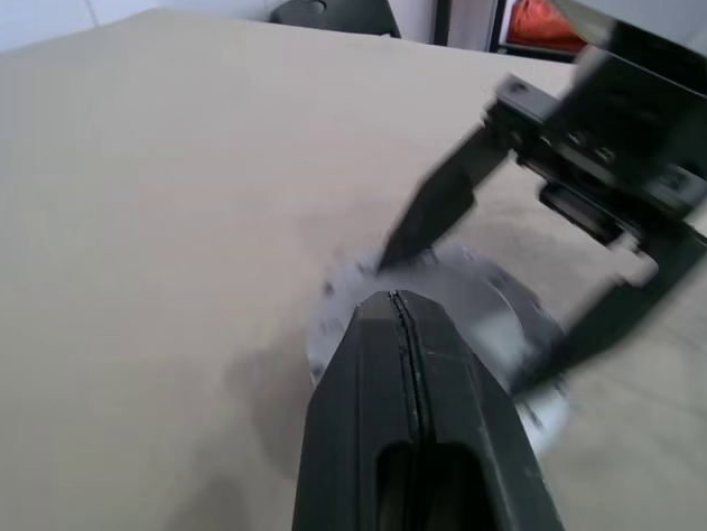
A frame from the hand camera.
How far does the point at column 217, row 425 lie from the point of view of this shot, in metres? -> 0.166 m
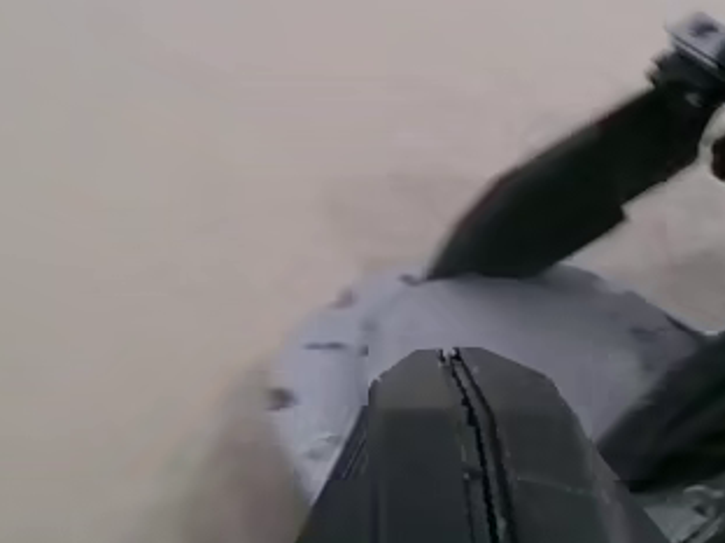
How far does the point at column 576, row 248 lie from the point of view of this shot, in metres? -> 0.217 m
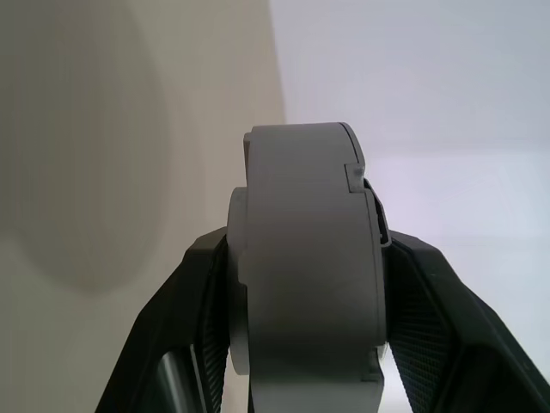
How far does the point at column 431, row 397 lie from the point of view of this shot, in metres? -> 0.065 m
